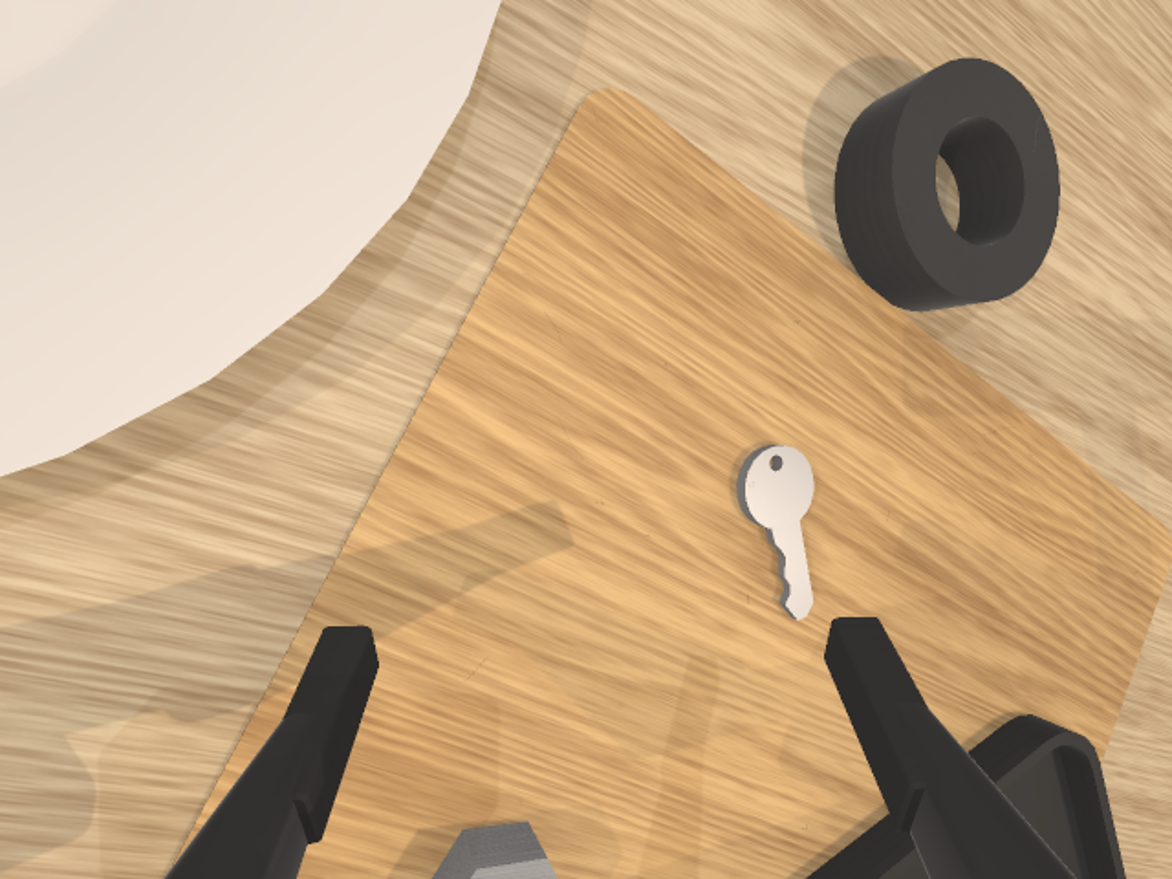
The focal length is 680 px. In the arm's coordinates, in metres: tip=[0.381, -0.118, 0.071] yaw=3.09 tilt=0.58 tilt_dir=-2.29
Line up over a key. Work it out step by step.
Key: at (781, 515)
Where the gripper would land: (533, 587)
Error right in the picture ~ 0.064 m
Error up in the picture ~ 0.011 m
Picture right, in the arm's axes = (cos(yaw), sin(yaw)) = (cos(3.09), sin(3.09)) = (-0.999, 0.052)
Picture up, in the arm's axes = (-sin(yaw), cos(yaw)) = (-0.052, -0.999)
Move = error right * picture right + error up * picture up = 0.064 * (-0.999, 0.052) + 0.011 * (-0.052, -0.999) = (-0.065, -0.008) m
Target = tip + move = (0.381, -0.118) + (-0.065, -0.008) = (0.316, -0.126) m
Distance to move = sqrt((-0.065)**2 + (-0.008)**2) = 0.065 m
Lined up before moving (within 0.02 m)? 0.065 >= 0.02, so no
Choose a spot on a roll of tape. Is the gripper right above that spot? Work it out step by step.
Roll of tape: at (984, 171)
Where the gripper would land: (533, 587)
Error right in the picture ~ 0.129 m
Error up in the picture ~ 0.102 m
Picture right, in the arm's axes = (cos(yaw), sin(yaw)) = (cos(3.09), sin(3.09)) = (-0.999, 0.052)
Picture up, in the arm's axes = (-sin(yaw), cos(yaw)) = (-0.052, -0.999)
Move = error right * picture right + error up * picture up = 0.129 * (-0.999, 0.052) + 0.102 * (-0.052, -0.999) = (-0.134, -0.095) m
Target = tip + move = (0.381, -0.118) + (-0.134, -0.095) = (0.247, -0.213) m
Distance to move = sqrt((-0.134)**2 + (-0.095)**2) = 0.164 m
Lined up (within 0.02 m)? 0.164 >= 0.02, so no
